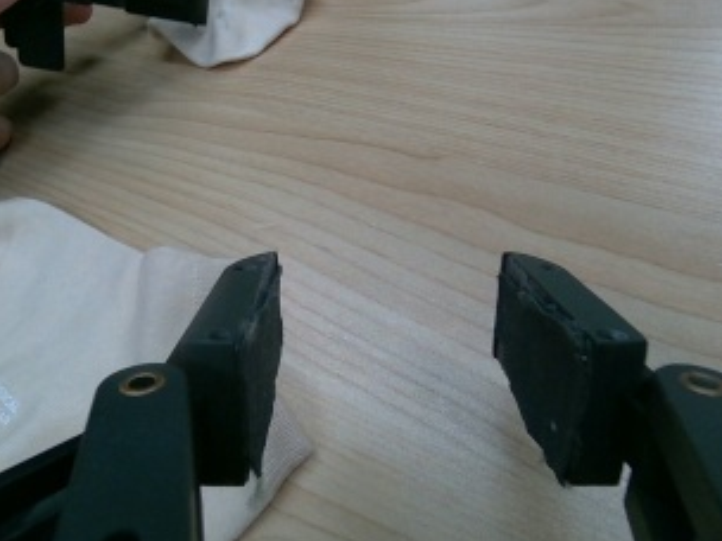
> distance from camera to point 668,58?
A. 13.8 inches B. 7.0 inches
B
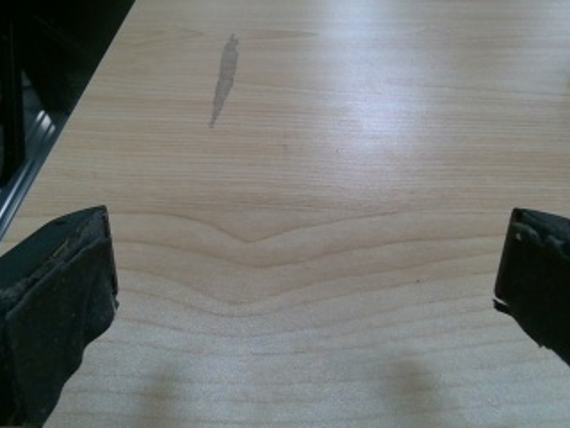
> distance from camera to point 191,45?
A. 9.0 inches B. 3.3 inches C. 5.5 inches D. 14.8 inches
A
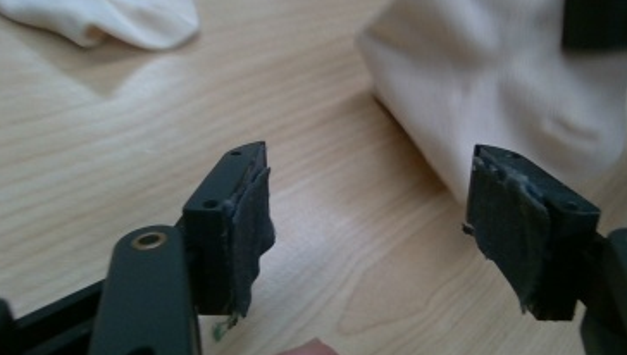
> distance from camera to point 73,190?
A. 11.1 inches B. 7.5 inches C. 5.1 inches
C
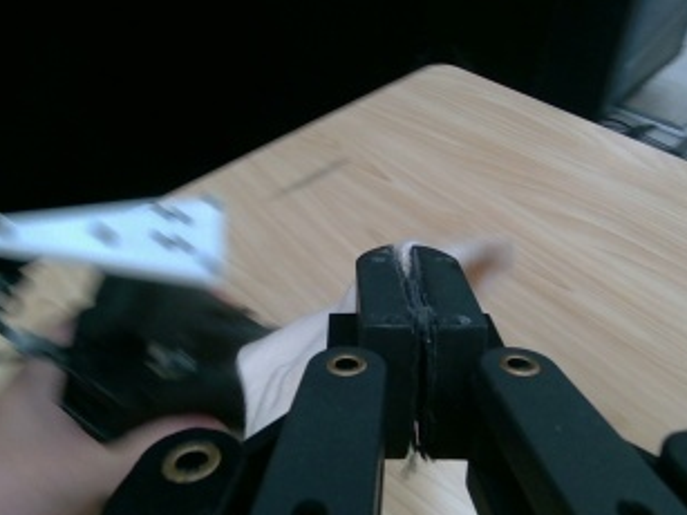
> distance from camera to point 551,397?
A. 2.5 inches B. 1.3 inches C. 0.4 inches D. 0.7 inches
A
